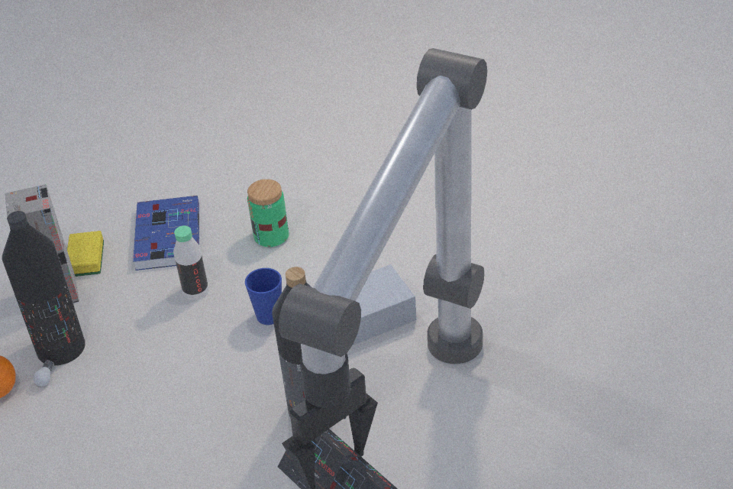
Operator: I'd like the distance from the camera to the sponge near <85, 252>. Use m.
Robot: About 2.28 metres.
Operator: I'd like the distance from the camera to the cup near <263, 293>. Use m.
Robot: About 2.08 metres.
Operator: I'd like the distance from the camera to the bottle near <42, 293>. Use m.
Robot: About 1.99 metres.
Operator: I'd like the distance from the camera to point <104, 239>. Use m.
Robot: About 2.35 metres.
Operator: I'd like the distance from the camera to point <289, 306>. Use m.
Robot: About 1.49 metres.
Operator: I'd like the distance from the camera to point <473, 181>. Use m.
Robot: About 2.42 metres.
